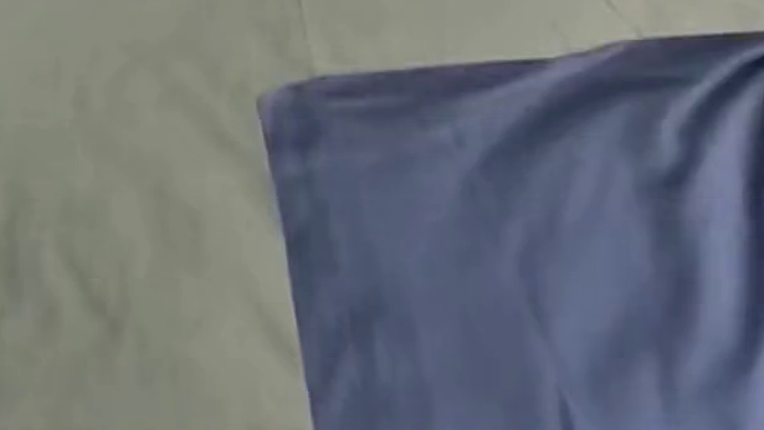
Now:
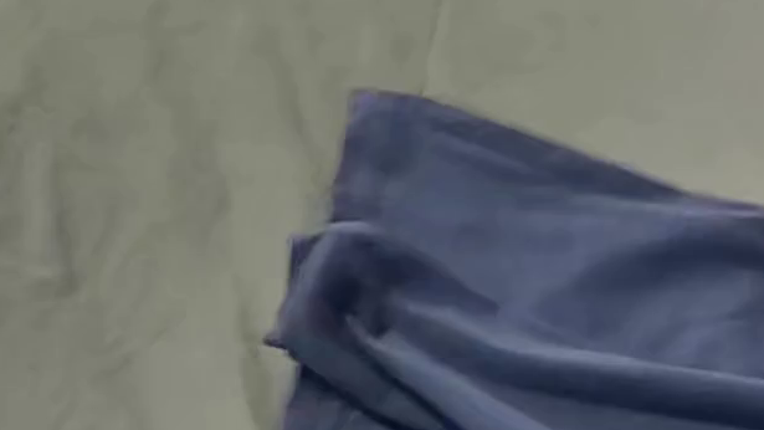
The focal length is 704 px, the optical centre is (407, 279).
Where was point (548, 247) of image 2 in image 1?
[451, 150]
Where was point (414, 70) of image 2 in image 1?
[299, 57]
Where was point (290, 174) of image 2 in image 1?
[235, 182]
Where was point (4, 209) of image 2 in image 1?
[42, 301]
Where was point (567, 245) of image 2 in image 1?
[465, 142]
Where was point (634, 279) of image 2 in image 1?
[527, 144]
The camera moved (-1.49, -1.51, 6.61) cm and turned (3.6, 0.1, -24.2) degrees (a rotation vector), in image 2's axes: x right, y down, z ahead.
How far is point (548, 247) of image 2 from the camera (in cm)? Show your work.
Same point in image 1: (451, 150)
Lens distortion: small
Without the rotation = (451, 150) rotated by (-3.6, -0.1, 24.2) degrees = (489, 223)
Parallax in x = 489 - 548 = -59 px
Pixels from centre = 489 - 407 = 82 px
Depth = (focal length * move right - pixels from centre * move ahead) / parallax = (704 * (-1.49) - 82 * 6.61) / (-59) = (-1048.96 - 542.02) / (-59) = -1590.98 / (-59) = 27.0 cm
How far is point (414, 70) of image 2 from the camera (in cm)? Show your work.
Same point in image 1: (299, 57)
Lens distortion: too large to triangulate
Depth by eye ~ 35.6 cm
